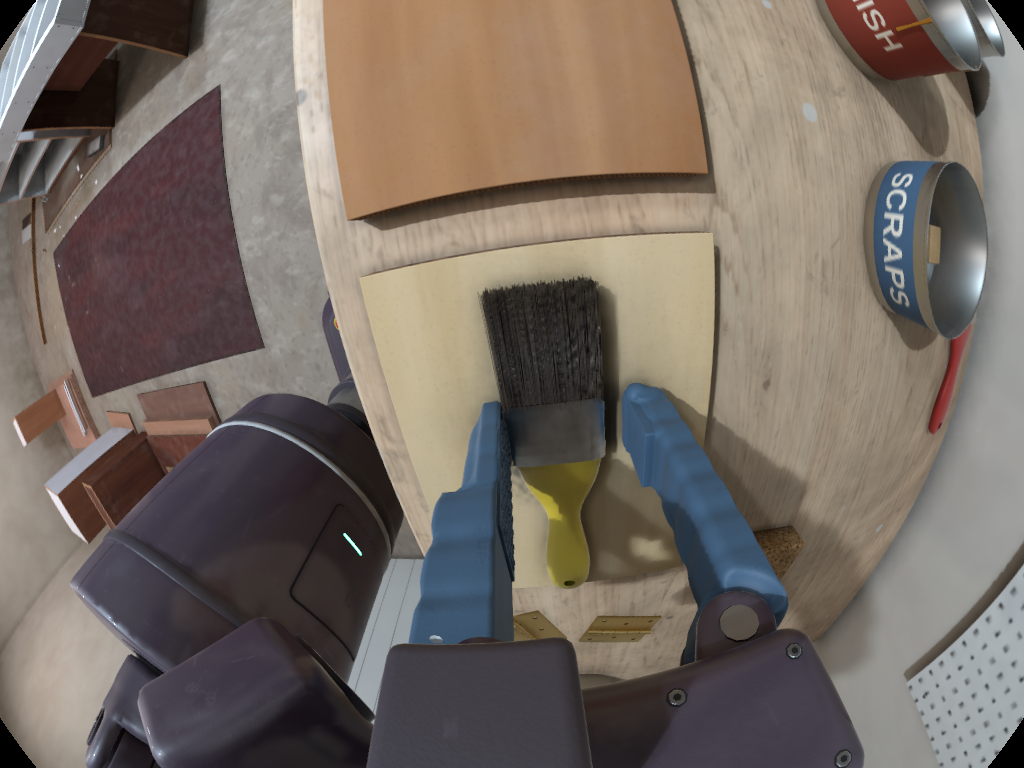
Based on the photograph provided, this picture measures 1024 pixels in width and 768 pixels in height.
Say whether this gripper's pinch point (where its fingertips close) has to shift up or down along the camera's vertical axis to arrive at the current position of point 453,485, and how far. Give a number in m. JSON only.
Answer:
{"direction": "down", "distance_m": 0.039}

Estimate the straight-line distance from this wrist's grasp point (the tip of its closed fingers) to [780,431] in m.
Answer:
0.201

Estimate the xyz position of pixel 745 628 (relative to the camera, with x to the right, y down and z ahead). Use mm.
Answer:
(58, 61, 64)

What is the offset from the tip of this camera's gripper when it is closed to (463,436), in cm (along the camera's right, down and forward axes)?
(-2.5, 0.5, 0.4)

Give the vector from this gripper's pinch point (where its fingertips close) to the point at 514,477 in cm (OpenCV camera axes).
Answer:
(0.4, 3.2, 1.5)

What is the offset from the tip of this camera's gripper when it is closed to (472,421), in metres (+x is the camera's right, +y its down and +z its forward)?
(-0.019, -0.004, 0.000)

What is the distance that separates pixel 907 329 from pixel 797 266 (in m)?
0.158

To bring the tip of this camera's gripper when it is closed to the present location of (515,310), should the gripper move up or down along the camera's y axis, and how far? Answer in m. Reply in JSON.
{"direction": "up", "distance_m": 0.057}

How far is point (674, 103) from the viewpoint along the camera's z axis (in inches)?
5.02

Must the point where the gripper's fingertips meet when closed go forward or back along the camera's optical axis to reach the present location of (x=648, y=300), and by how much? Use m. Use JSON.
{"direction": "back", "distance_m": 0.032}

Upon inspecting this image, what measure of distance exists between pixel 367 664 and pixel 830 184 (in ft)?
5.532

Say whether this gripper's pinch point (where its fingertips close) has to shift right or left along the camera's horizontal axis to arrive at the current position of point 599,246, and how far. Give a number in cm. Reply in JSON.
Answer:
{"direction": "right", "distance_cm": 4.4}

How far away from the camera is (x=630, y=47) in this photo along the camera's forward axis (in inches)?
4.58

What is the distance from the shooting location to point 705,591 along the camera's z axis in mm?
92

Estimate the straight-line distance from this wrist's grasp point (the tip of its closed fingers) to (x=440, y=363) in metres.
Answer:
0.051

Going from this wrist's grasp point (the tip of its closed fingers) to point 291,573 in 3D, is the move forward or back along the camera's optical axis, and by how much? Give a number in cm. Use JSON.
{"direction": "forward", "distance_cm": 3.1}

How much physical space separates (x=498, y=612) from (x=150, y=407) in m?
2.283

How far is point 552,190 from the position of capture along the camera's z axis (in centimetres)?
16.6

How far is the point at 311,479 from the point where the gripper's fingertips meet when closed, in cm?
23.2

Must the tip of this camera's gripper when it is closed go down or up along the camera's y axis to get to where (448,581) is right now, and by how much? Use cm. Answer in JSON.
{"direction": "down", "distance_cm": 3.0}
